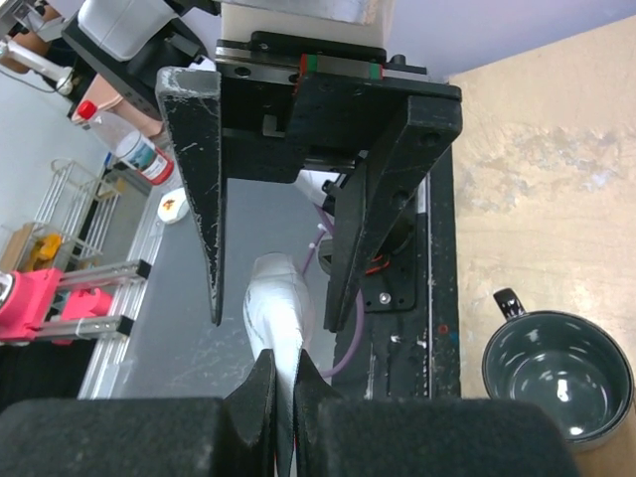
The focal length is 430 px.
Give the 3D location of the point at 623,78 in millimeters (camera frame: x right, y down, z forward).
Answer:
(352, -185, 516)

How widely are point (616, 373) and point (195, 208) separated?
310 millimetres

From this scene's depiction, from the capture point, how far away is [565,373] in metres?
0.372

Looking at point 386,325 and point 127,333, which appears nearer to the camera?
point 386,325

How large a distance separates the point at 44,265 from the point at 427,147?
2544mm

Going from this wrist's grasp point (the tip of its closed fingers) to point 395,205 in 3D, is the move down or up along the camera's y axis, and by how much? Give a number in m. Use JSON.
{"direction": "up", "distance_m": 0.052}

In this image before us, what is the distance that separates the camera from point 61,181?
2.490m

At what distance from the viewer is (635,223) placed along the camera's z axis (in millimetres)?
434

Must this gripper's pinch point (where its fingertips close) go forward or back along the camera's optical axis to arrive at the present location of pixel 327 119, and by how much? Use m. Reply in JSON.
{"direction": "forward", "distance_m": 0.028}

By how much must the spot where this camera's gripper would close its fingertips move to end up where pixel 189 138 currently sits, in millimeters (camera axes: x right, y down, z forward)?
(-36, -74, 9)

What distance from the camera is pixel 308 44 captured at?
150 mm

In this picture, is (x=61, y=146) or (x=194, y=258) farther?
(x=61, y=146)

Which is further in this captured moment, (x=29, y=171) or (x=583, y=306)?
(x=29, y=171)

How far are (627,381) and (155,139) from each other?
2.911 ft

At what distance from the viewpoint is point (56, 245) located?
2.257m

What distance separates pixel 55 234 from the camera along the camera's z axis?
7.587 ft

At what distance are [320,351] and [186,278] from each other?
0.992 ft

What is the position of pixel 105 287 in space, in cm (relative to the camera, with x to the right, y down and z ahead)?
(-41.6, 9.6, 81.8)

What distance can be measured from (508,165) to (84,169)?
2.667 m

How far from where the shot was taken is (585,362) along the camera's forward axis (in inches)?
14.23

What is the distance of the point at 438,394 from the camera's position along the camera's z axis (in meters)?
0.444

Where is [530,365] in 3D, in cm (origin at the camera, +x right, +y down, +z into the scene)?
(18.3, 11.0, 38.1)

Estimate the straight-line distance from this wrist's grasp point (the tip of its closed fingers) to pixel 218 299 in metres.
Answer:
0.070

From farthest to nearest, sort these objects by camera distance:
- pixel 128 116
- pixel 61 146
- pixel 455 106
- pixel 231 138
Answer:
1. pixel 61 146
2. pixel 128 116
3. pixel 231 138
4. pixel 455 106

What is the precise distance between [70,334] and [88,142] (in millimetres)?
2329

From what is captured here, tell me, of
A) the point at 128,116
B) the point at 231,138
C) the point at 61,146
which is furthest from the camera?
the point at 61,146

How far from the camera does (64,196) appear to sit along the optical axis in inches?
98.31
